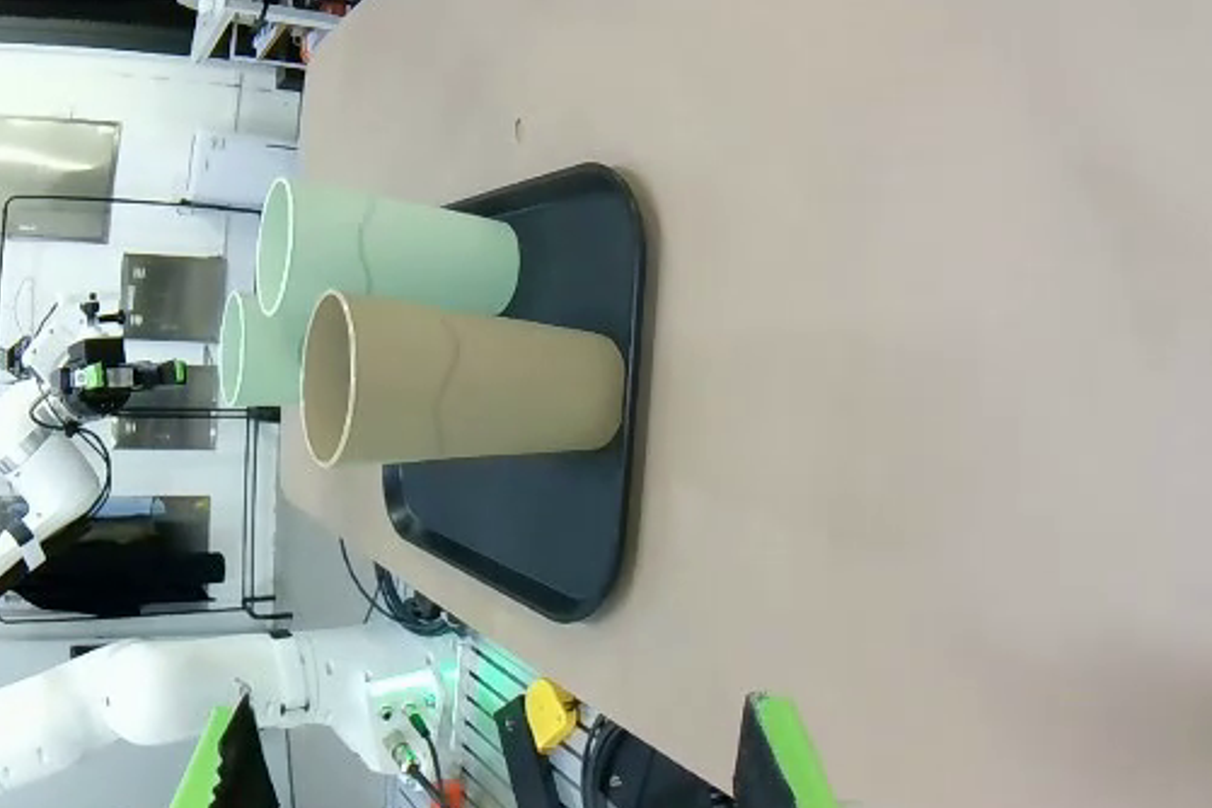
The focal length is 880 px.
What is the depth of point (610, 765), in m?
0.703
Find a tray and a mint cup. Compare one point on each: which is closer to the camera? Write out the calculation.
Tray: pixel (531, 526), depth ≈ 54.9 cm
Mint cup: pixel (325, 238), depth ≈ 48.9 cm
Depths: 48.9 < 54.9
Answer: mint cup
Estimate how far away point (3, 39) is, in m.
3.432
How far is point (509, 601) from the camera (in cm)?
58.0
